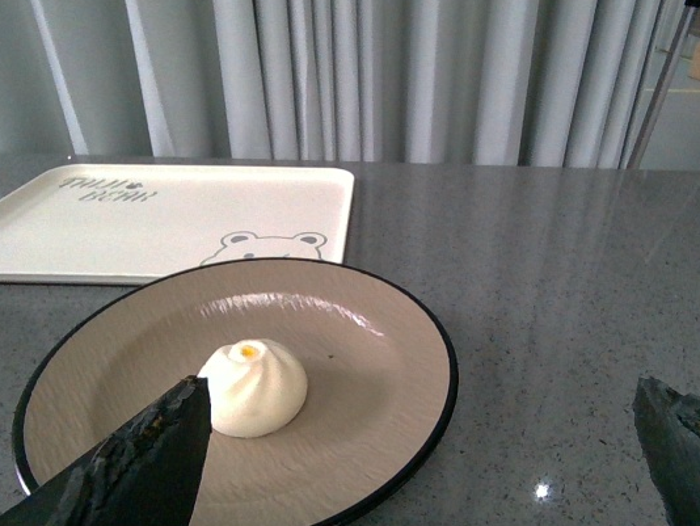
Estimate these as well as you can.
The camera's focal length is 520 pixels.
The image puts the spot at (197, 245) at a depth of 50 cm.
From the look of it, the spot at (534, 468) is 27 cm from the camera.
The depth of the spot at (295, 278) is 36 cm.
